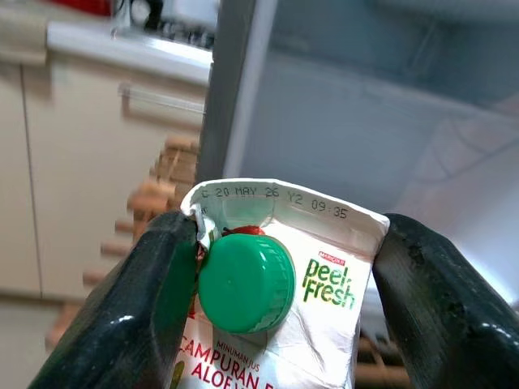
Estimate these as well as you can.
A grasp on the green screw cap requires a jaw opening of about twenty-six millimetres.
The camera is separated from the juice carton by eighty-five millimetres.
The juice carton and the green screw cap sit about ten millimetres from each other.
